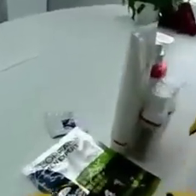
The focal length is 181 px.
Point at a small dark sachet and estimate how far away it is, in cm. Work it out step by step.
Position in the image: (60, 124)
Endpoints: (45, 126), (76, 124)
Size in the image = √((76 − 45)² + (126 − 124)²) = 31 px
True size ≈ 5.4 cm
Distance from the camera = focal length × true size / size in the image = 181 × 5.4 / 31 = 31.5 cm
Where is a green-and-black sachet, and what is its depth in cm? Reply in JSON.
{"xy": [113, 193], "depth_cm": 21.8}
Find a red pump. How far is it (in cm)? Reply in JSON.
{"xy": [158, 69], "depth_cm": 21.5}
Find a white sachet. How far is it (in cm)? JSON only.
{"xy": [57, 160], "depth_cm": 24.8}
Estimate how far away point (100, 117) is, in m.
0.327
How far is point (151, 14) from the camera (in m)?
0.860
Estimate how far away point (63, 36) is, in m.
0.637
